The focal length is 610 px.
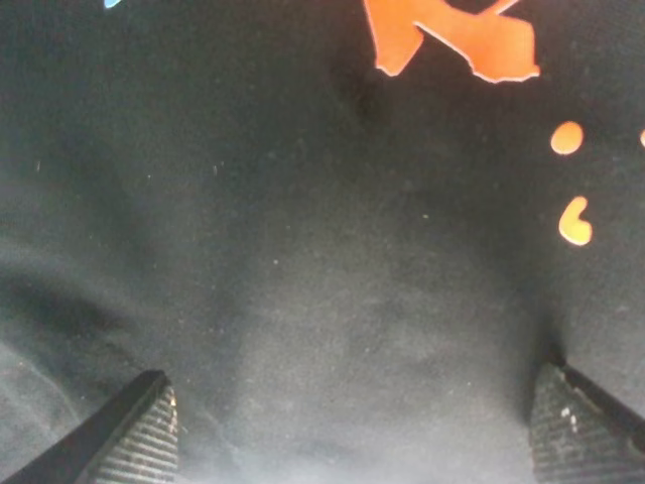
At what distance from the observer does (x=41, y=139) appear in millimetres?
132

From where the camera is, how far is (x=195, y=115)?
11.7 cm

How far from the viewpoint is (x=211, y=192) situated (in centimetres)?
12.4

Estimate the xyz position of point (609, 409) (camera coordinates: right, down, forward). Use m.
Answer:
(0.044, 0.026, 0.095)

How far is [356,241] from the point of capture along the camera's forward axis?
0.118 meters

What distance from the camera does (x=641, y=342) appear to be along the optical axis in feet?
0.358

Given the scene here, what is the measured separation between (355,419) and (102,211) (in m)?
0.074

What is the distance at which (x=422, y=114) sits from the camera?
0.103m

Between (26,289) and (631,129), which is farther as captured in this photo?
(26,289)

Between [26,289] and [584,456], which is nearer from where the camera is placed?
[584,456]

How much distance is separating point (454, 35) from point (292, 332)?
70mm

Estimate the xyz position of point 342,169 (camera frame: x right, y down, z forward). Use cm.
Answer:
(0.4, -1.3, 11.2)

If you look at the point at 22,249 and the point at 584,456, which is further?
the point at 22,249

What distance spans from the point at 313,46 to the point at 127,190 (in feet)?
0.176

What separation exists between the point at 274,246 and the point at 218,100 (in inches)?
1.22

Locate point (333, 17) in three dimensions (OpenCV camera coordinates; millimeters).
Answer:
(2, -36, 100)

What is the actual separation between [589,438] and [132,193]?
9.8cm

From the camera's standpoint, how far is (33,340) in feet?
0.511

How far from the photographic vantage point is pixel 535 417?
0.396ft

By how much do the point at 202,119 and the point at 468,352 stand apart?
0.226 feet

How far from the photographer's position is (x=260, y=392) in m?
0.146
